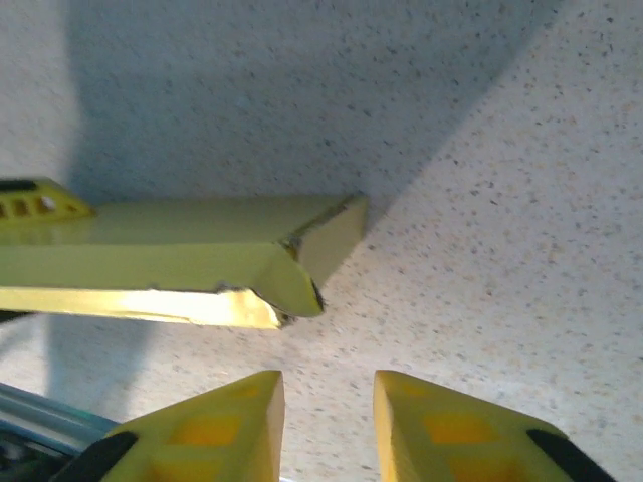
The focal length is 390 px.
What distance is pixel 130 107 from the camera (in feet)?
1.018

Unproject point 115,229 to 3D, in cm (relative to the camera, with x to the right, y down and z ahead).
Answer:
(-10.2, -0.8, 19.2)

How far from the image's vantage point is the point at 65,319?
1.203 ft

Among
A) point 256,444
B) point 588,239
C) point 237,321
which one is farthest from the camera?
point 588,239

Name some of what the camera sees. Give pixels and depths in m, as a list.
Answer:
- box (201, 255): 0.135 m

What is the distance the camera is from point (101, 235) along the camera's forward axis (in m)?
0.180

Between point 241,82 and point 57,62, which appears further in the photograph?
point 57,62

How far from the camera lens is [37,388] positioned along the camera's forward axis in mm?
393

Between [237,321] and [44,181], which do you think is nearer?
[237,321]

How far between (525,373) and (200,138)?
270 mm

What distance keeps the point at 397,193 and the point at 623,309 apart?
5.52 inches

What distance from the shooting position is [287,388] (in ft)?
0.959

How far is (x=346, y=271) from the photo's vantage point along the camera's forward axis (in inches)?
10.41

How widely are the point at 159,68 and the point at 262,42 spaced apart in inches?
3.51

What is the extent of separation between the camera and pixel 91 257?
149 mm

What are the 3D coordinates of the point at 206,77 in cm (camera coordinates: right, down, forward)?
(-8.4, -12.1, 28.3)

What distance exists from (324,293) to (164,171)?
0.519 feet

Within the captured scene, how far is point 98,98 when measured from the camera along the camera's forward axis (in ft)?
1.051
